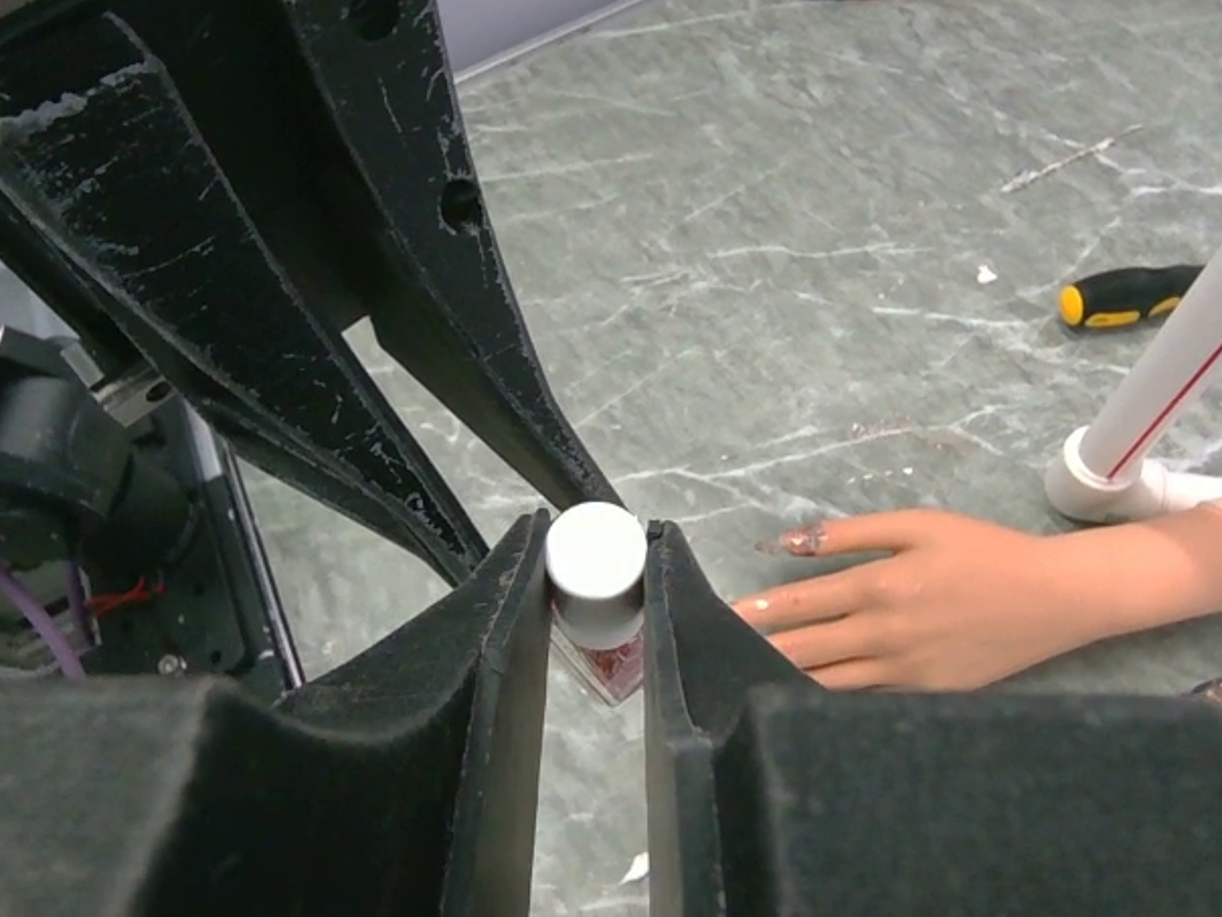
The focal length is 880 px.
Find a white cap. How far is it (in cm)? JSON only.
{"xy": [595, 537], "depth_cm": 13.4}
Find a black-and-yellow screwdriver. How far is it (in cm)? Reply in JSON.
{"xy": [1119, 298], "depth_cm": 46.1}
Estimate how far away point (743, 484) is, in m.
0.464
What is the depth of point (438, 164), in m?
0.133
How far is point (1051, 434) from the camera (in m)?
0.457
